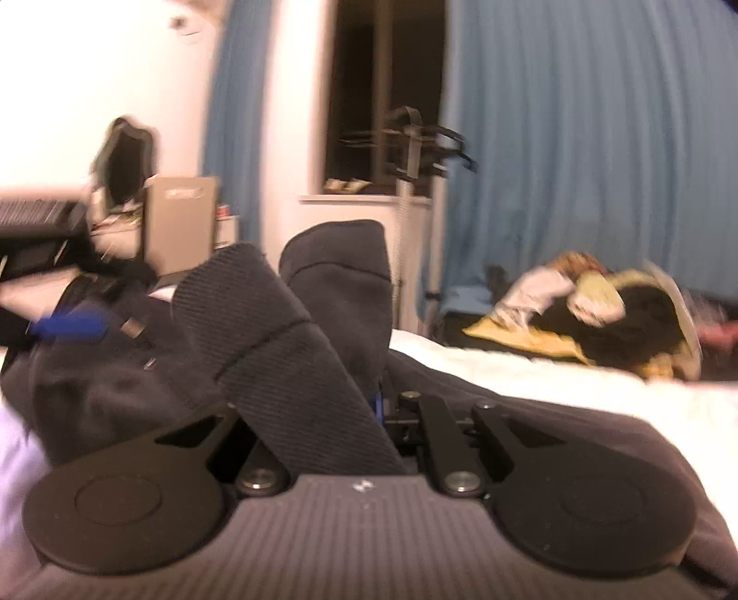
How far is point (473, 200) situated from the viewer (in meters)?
1.278

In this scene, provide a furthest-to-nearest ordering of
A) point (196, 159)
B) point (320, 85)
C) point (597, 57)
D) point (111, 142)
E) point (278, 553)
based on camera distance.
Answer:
point (196, 159), point (320, 85), point (111, 142), point (597, 57), point (278, 553)

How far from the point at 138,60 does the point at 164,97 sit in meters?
0.292

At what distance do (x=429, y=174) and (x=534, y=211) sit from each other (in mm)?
464

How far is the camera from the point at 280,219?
5.833ft

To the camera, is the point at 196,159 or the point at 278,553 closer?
the point at 278,553

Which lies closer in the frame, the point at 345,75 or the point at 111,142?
the point at 111,142

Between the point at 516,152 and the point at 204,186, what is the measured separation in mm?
1199

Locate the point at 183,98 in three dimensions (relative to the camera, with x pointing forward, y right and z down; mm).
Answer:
(1536, -1010, -1148)

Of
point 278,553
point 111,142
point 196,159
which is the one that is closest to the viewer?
point 278,553

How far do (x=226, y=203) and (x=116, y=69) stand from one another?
102.2 centimetres

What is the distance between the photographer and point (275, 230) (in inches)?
70.99

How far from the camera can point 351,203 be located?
1594 millimetres

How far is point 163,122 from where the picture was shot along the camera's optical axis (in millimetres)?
1474

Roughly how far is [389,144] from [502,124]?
576 millimetres

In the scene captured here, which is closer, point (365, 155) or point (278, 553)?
point (278, 553)

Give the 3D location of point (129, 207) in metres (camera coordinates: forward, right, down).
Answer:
(1.415, -1.168, -0.466)

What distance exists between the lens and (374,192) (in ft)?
5.232

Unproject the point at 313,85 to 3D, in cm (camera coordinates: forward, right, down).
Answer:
(153.7, -24.3, -111.1)

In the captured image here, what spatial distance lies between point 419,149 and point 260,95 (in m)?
1.095

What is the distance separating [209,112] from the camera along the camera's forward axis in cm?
167.6

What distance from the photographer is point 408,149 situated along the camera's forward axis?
106.2cm

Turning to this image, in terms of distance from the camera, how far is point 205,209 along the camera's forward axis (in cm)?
115.4
